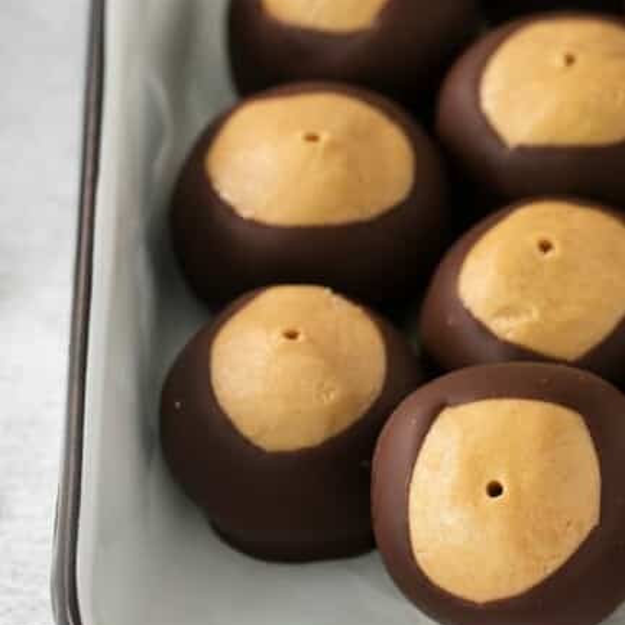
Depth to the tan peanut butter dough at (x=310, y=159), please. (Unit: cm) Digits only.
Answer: 43.3
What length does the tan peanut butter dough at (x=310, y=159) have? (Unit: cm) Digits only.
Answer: 2.4
